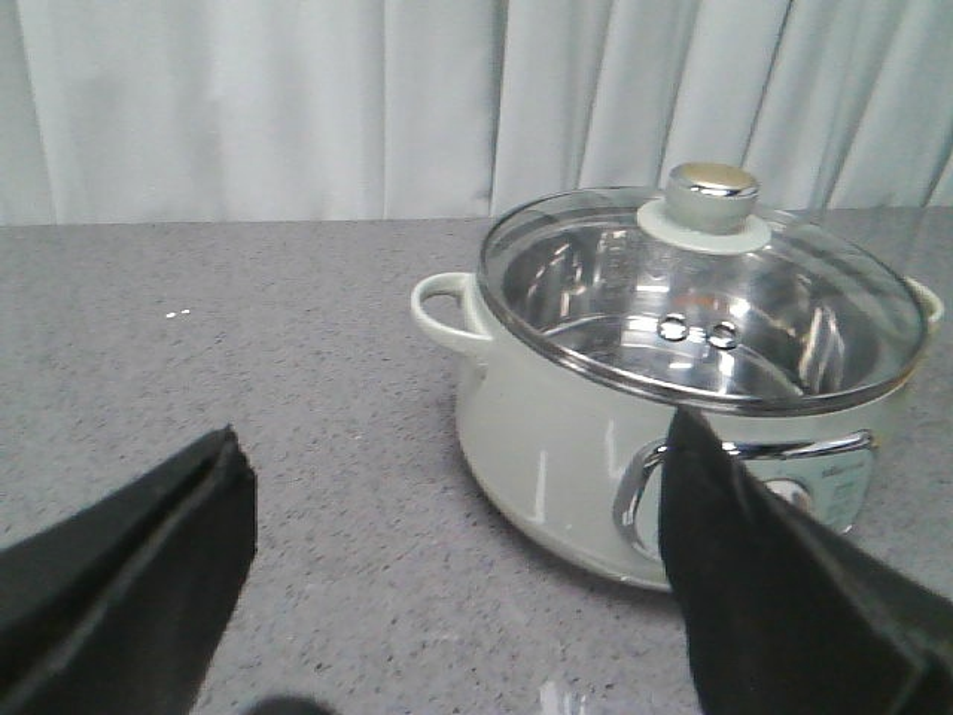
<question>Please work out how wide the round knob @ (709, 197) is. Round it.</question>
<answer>0.04 meters</answer>
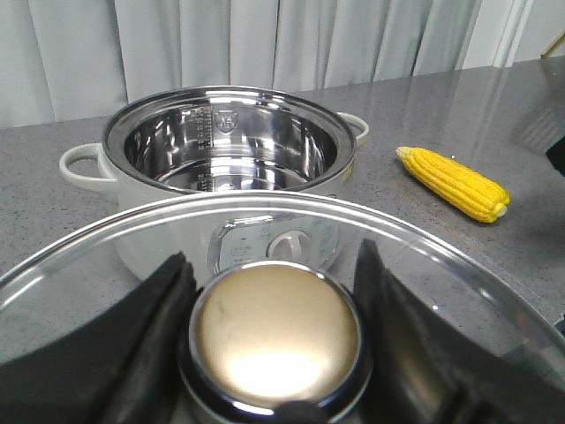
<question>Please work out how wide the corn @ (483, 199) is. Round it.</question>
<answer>0.05 meters</answer>
